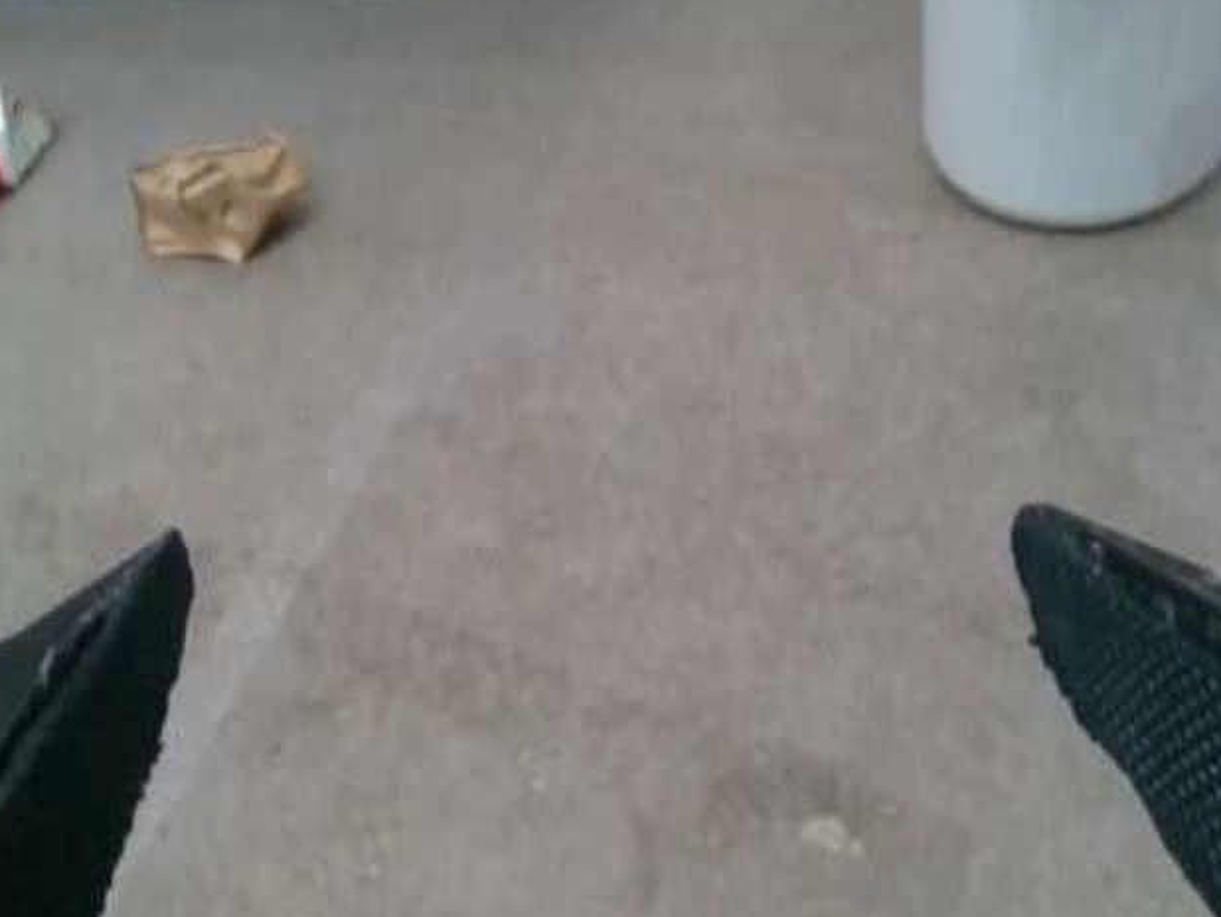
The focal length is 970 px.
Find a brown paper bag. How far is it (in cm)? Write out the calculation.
Location: (212, 200)
Edges: (212, 146), (231, 261)
Span in the image = sqrt((231 - 212)^2 + (261 - 146)^2) = 117 px
True span ≈ 10.6 cm
Depth = focal length * true span / span in the image = 970 * 10.6 / 117 = 87.9 cm
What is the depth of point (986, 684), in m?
0.470
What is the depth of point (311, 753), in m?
0.534
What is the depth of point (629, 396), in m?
0.653
